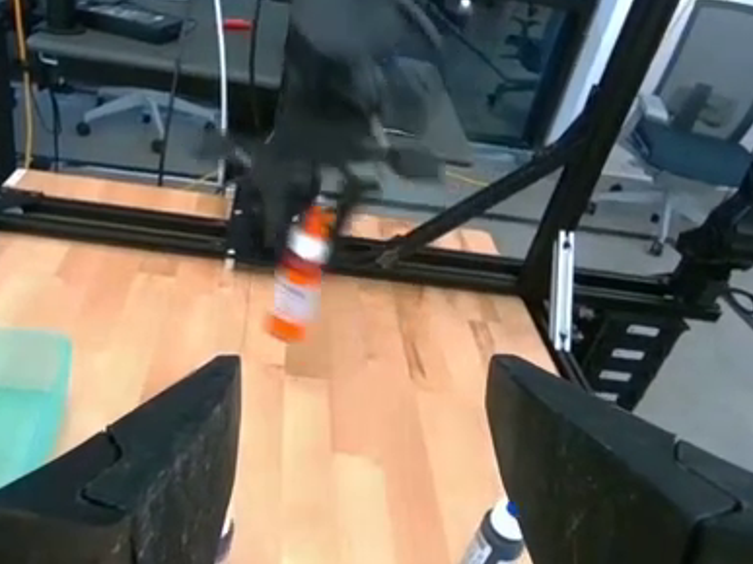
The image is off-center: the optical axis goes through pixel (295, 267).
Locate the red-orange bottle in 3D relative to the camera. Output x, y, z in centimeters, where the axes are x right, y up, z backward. 0.4, -0.1, -48.4
